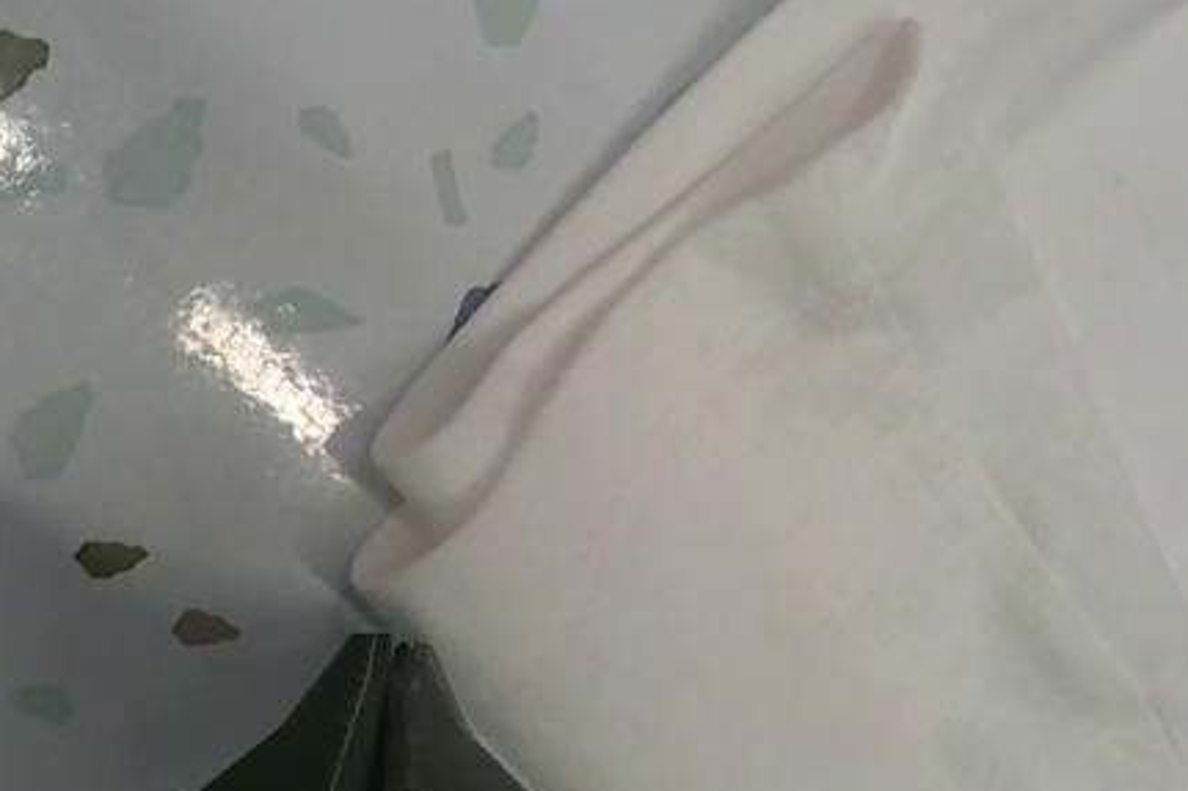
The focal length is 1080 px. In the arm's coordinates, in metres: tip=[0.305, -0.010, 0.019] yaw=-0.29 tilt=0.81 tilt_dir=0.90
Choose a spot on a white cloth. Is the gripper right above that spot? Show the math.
White cloth: at (853, 533)
Going straight down, the gripper lands at: (367, 648)
Offset right in the picture ≈ 0.088 m
Offset up in the picture ≈ 0.014 m
Picture right, in the arm's axes = (cos(yaw), sin(yaw)) = (cos(-0.29), sin(-0.29)) = (0.958, -0.286)
Picture up, in the arm's axes = (-sin(yaw), cos(yaw)) = (0.286, 0.958)
Move = offset right × picture right + offset up × picture up = 0.088 × (0.958, -0.286) + 0.014 × (0.286, 0.958) = (0.088, -0.012) m
Target = tip + move = (0.305, -0.010) + (0.088, -0.012) = (0.393, -0.022) m
Distance to move = √(0.088² + (-0.012)²) = 0.089 m
Lined up (within 0.02 m)? 0.089 ≥ 0.02, so no
